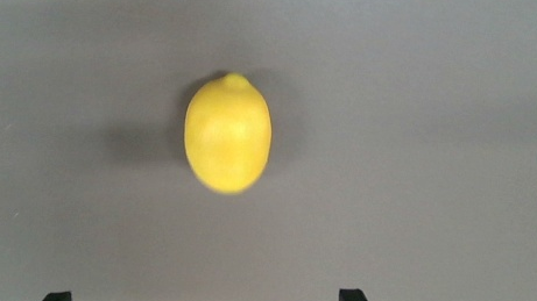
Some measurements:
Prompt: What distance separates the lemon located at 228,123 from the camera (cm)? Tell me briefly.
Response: The lemon located at 228,123 lies at roughly 30.9 centimetres from the camera.

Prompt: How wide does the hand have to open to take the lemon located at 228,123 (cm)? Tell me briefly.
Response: The lemon located at 228,123 is roughly 6.2 centimetres across.

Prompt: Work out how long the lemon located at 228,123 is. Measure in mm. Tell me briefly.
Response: The overall length of the lemon located at 228,123 works out to 88 millimetres.

